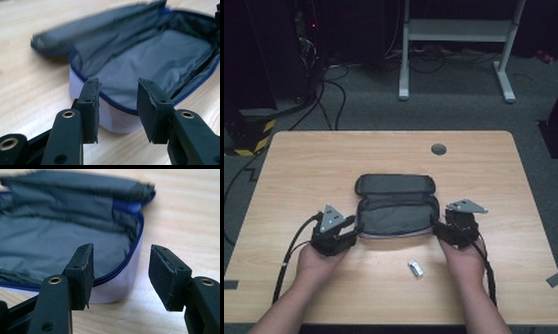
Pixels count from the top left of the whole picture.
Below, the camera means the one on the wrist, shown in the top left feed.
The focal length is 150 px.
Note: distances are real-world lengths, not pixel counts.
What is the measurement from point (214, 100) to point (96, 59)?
0.152 m

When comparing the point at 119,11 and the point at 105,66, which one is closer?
the point at 105,66

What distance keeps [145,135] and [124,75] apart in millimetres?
77

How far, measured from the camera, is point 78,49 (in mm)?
189

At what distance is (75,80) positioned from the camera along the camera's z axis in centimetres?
14.7

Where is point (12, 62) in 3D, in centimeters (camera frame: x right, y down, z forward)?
(-13.6, -2.7, 20.2)

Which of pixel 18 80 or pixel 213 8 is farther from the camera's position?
pixel 213 8

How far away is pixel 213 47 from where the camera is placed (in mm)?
217

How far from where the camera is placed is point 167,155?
136 millimetres

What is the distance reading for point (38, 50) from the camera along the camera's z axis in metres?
0.199

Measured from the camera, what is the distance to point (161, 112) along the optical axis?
0.074 meters

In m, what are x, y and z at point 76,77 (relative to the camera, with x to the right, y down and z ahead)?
(-0.032, -0.005, 0.142)

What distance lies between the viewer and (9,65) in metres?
0.197

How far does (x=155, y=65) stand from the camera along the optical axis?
0.206m

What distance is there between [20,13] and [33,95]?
219mm

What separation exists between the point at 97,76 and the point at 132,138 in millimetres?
85

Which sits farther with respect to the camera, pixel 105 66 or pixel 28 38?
pixel 28 38
